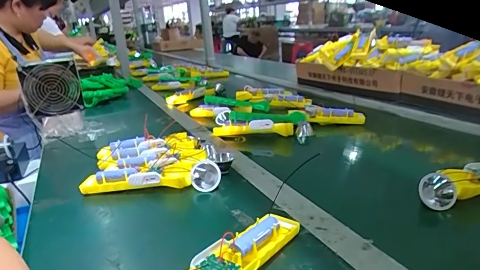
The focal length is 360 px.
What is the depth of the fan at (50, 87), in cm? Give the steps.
Opposite edges: (22, 92), (80, 82)
Real span ≈ 13.7 cm
Apparent span = √((80 − 22)² + (92 − 82)²) = 59 px
Distance from the camera = focal length × real span / apparent span = 360 × 13.7 / 59 = 83.6 cm
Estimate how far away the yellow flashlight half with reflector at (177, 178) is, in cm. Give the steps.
Opposite edges: (79, 189), (221, 175)
Real span ≈ 21.7 cm
Apparent span = √((221 − 79)² + (189 − 175)²) = 143 px
Distance from the camera = focal length × real span / apparent span = 360 × 21.7 / 143 = 54.6 cm
